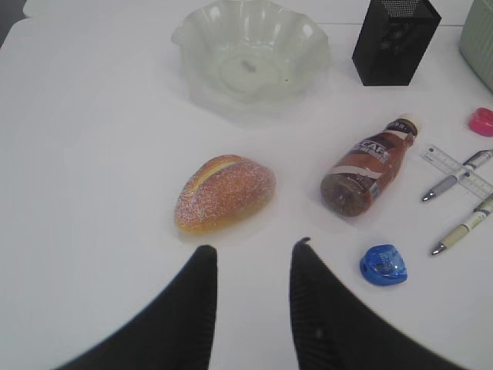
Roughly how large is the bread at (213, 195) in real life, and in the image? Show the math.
True size ≈ 10.3 cm
Endpoints: (175, 215), (267, 168)
Apparent size = √((267 - 175)² + (215 - 168)²) = 103 px
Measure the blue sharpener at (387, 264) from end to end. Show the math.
True size ≈ 4.2 cm
Endpoints: (361, 271), (403, 260)
Apparent size = √((403 - 361)² + (271 - 260)²) = 43 px
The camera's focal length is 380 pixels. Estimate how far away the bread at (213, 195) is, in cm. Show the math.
Distance = focal length × true size / apparent size = 380 × 10.3 / 103 = 38.0 cm
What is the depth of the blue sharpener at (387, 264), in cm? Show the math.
Distance = focal length × true size / apparent size = 380 × 4.2 / 43 = 37.1 cm
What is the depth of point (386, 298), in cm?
36.6
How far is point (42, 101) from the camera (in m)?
0.497
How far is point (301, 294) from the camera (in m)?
0.099
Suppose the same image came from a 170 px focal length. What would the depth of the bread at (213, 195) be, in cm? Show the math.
Distance = focal length × true size / apparent size = 170 × 10.3 / 103 = 17.0 cm
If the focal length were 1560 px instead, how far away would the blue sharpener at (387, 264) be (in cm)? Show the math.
Distance = focal length × true size / apparent size = 1560 × 4.2 / 43 = 152.4 cm
